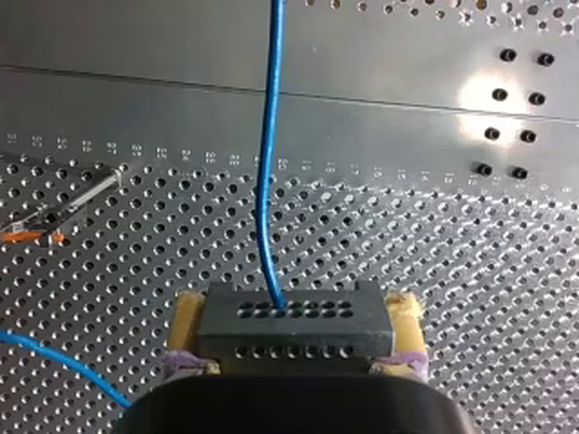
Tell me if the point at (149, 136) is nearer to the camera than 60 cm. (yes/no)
yes

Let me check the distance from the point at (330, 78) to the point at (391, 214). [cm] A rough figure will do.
Around 12 cm.

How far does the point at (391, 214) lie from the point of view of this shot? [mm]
Looks like 464 mm.

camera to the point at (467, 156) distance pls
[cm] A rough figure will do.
Looks like 45 cm.

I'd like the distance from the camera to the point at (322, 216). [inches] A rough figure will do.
It's roughly 19 in from the lens.

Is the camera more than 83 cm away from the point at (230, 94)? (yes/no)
no

